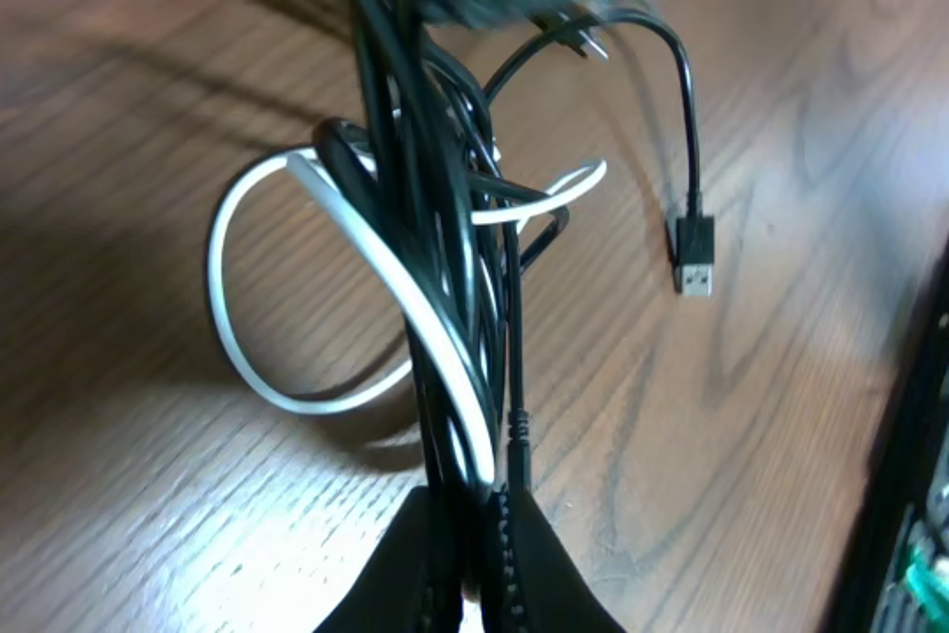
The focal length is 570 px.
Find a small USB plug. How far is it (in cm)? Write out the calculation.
Position in the image: (691, 225)
Opposite edges: (695, 215), (695, 294)
Span in the image = 294 - 215 = 79 px
Physical span ~ 3.4 cm
Distance from the camera = focal length * physical span / span in the image = 570 * 3.4 / 79 = 24.5 cm
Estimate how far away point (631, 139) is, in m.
0.234
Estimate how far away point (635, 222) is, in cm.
23.2
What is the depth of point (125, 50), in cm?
13.2
